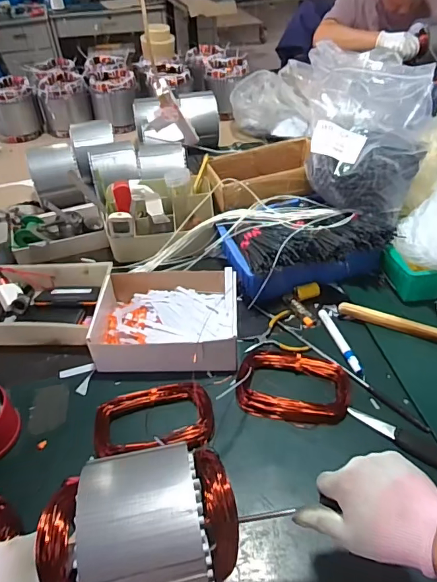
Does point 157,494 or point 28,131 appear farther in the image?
point 28,131

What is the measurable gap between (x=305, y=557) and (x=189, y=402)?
0.879 feet

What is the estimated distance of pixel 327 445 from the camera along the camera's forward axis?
2.019 feet

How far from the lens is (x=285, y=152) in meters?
1.075

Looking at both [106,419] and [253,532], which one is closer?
[253,532]

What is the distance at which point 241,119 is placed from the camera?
1462mm

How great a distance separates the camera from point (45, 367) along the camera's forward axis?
77.9 centimetres

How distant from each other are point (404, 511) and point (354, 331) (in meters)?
0.435

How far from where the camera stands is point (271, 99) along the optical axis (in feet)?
4.857

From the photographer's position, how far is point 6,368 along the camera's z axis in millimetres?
763

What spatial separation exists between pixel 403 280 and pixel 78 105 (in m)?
1.191

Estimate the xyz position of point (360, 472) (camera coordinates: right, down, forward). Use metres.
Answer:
(0.135, 0.172, 0.413)

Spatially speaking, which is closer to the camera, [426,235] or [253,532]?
[253,532]

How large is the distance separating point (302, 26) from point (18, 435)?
2464mm

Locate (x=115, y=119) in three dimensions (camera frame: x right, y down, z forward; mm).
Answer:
(-350, -584, 1480)

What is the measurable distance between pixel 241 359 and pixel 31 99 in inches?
47.95

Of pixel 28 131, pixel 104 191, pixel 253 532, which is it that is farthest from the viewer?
pixel 28 131

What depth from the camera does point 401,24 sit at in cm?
186.6

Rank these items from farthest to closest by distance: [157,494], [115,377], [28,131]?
[28,131] → [115,377] → [157,494]

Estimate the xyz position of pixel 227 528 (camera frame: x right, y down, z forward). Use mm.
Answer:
(8, 207, 380)

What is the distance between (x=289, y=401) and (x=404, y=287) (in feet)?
1.096

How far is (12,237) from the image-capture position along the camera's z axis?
39.46 inches

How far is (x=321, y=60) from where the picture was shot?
1.312 m
